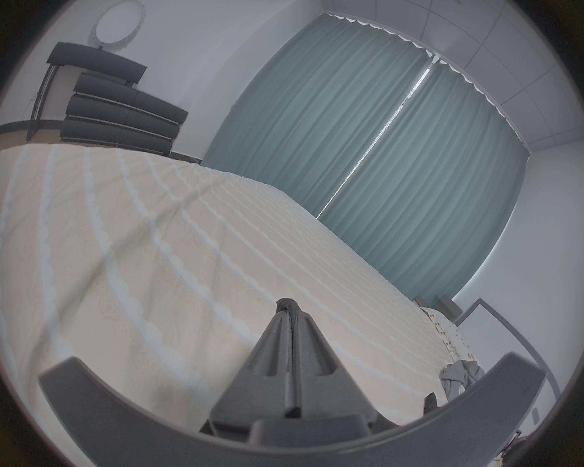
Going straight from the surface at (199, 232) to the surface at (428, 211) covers 169.1 centimeters.
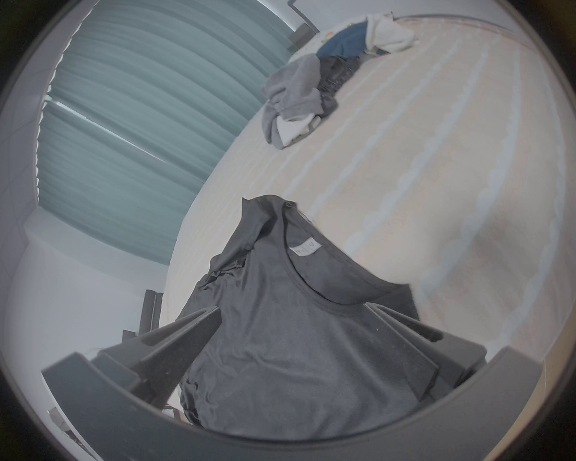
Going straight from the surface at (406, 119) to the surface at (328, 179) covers 14.3 centimeters.
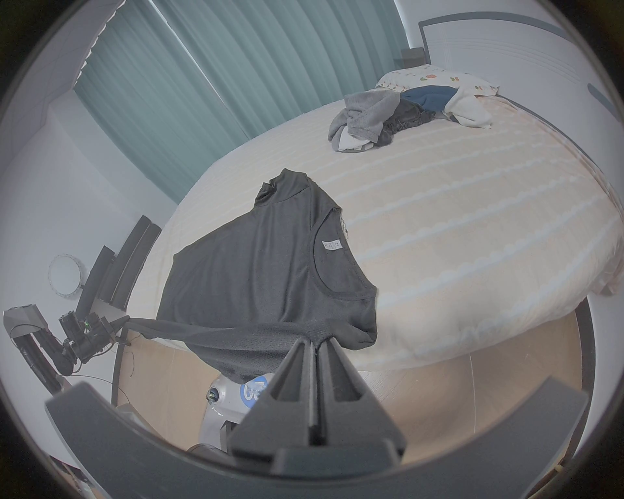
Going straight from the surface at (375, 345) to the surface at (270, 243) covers 27.0 centimeters.
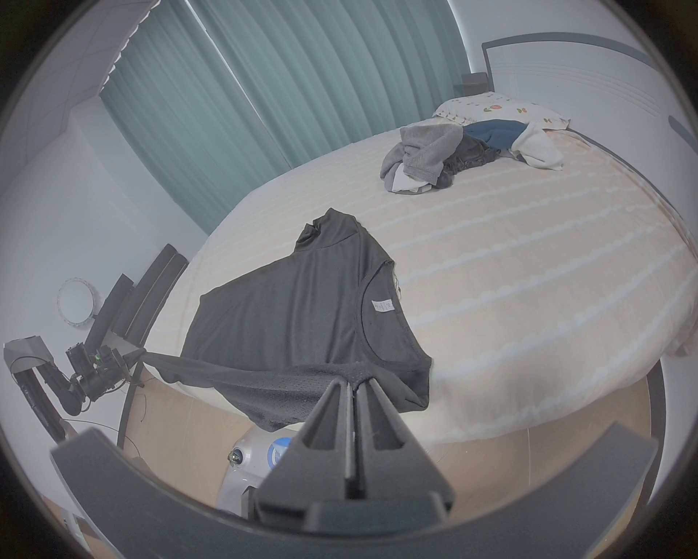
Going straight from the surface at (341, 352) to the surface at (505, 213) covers 38.8 centimeters.
